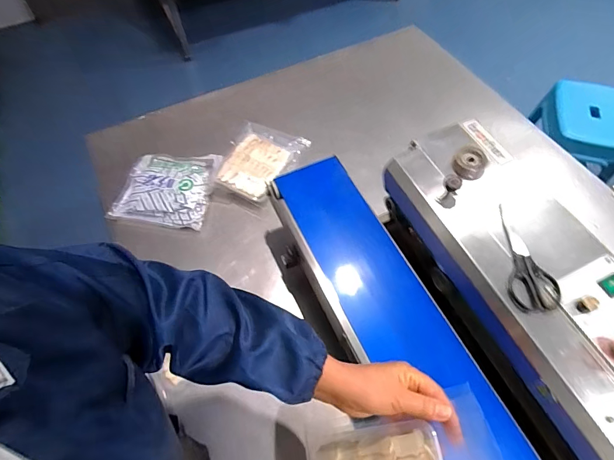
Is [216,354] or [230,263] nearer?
[216,354]

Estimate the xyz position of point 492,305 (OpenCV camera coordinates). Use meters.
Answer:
(0.247, 0.100, 0.482)

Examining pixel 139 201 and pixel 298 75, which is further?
pixel 298 75

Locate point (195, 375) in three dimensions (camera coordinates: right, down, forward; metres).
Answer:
(-0.128, 0.167, 0.414)

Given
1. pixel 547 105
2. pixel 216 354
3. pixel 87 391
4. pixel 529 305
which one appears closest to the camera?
pixel 87 391

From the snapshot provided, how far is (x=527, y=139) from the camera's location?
0.876 meters

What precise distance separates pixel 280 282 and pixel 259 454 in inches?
11.83

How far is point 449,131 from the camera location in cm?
59.0

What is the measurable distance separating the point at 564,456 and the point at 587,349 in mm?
156

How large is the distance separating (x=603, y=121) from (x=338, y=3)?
66.03 inches

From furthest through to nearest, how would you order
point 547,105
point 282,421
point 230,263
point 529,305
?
point 547,105 → point 230,263 → point 282,421 → point 529,305

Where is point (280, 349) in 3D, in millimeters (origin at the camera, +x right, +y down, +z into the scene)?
(-28, 126, 379)

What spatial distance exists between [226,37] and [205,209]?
1.717 metres

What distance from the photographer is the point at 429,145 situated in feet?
1.957

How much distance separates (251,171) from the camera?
33.25 inches

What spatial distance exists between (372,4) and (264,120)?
1.864m

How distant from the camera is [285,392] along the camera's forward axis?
37.2 centimetres

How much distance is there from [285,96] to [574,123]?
1040 mm

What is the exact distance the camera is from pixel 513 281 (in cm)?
46.4

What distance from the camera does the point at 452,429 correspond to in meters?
0.373

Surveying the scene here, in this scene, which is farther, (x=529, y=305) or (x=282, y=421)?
(x=282, y=421)

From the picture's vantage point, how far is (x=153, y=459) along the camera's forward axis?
0.934 ft

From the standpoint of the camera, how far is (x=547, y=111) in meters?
1.361
